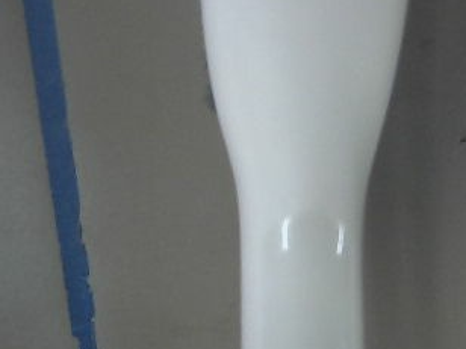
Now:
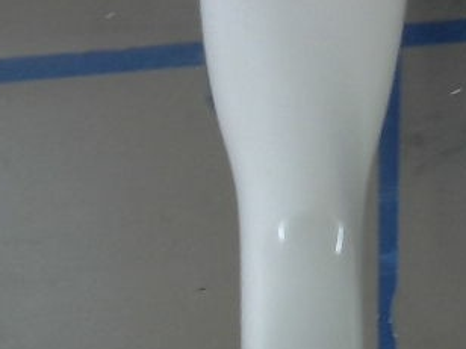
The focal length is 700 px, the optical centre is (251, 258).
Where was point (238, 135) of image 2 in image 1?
moved
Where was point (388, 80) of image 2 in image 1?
moved
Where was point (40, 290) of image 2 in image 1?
hidden
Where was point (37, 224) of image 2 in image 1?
hidden
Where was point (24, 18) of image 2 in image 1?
out of view
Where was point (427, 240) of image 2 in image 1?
out of view
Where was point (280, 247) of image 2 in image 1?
moved
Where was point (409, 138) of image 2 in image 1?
out of view
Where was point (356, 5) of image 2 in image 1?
moved
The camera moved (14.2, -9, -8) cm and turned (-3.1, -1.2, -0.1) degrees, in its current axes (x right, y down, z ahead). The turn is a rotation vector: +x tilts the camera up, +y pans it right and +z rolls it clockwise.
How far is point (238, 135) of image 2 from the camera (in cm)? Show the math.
In image 1: it moved, so can't triangulate
Depth ≈ 13.8 cm
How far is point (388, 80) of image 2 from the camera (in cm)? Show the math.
In image 1: it moved, so can't triangulate
Depth ≈ 13.9 cm
